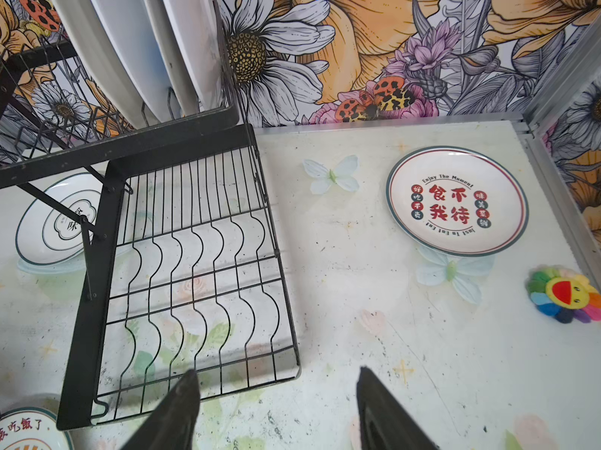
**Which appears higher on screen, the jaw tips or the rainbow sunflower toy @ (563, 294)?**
The rainbow sunflower toy @ (563, 294)

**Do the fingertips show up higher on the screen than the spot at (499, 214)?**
No

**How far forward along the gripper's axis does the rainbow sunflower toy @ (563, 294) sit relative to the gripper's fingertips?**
0.195 metres

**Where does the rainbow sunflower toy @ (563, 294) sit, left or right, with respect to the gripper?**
Right

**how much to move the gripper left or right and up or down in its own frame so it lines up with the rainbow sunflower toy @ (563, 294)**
0.372 metres right, 0.117 metres down

